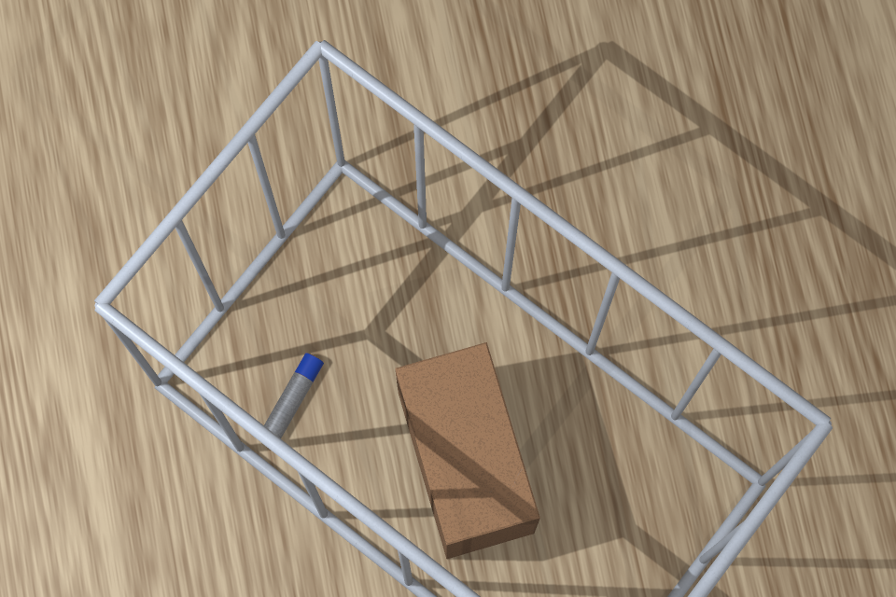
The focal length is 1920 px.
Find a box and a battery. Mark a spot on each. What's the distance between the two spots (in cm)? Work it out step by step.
Box: at (467, 451), depth ≈ 88.1 cm
Battery: at (293, 395), depth ≈ 94.1 cm
Offset across the image ≈ 8.7 cm
Depth offset = 94.1 − 88.1 = 6.0 cm
Straight-line distance = √(offset across the image² + depth offset²) = √(8.7² + 6.0²) = 10.6 cm
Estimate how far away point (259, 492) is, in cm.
94.0
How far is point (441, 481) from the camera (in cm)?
87.8
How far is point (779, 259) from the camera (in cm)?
96.8
